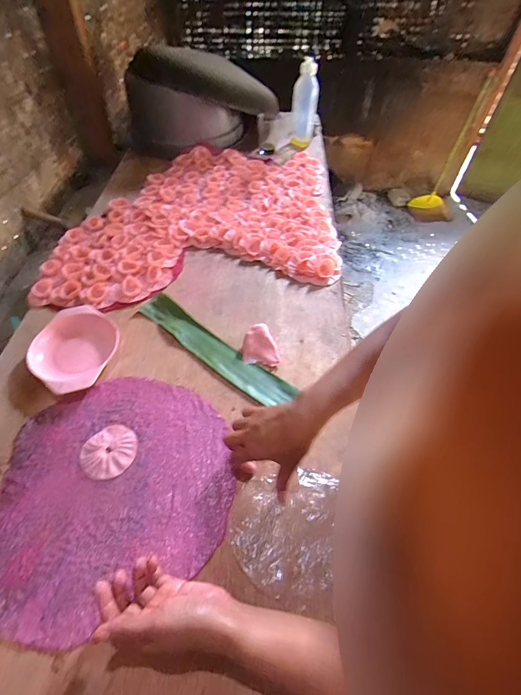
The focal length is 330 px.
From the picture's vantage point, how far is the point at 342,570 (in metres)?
0.409

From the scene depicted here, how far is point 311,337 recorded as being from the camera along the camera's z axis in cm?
65.1

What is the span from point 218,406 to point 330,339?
9.92 inches

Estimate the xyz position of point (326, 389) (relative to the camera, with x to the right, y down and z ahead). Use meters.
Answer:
(0.084, 0.053, 0.423)

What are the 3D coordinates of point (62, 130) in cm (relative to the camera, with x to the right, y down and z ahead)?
(-62.0, -68.0, 104.3)

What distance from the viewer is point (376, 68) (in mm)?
1940

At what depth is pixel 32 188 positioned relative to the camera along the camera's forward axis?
2.995ft

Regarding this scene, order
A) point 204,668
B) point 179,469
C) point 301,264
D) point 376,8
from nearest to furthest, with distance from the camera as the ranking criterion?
1. point 204,668
2. point 179,469
3. point 301,264
4. point 376,8

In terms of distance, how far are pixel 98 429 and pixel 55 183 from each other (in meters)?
0.873

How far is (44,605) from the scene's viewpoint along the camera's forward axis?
0.384 meters

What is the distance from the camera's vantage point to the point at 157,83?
1019 millimetres

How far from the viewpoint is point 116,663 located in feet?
1.167

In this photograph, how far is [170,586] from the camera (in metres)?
0.384

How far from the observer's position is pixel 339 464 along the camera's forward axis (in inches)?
19.24

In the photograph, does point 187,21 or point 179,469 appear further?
point 187,21

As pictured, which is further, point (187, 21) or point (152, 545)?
point (187, 21)

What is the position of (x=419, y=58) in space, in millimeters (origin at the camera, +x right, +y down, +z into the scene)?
(843, -1534, 1769)

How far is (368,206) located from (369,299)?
0.940m

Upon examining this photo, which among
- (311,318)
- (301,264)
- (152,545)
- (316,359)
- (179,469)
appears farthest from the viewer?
(301,264)

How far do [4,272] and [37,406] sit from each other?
0.481m

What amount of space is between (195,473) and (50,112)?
1.114 m

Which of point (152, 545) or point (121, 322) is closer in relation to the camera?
point (152, 545)

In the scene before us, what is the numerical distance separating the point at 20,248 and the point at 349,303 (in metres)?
1.643
